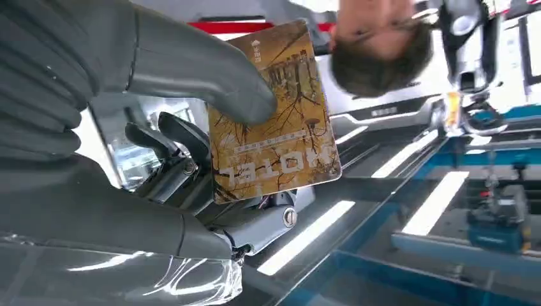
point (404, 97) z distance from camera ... 699.6 centimetres.
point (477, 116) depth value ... 163.0 centimetres.
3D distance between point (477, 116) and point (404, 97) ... 591.6 centimetres.
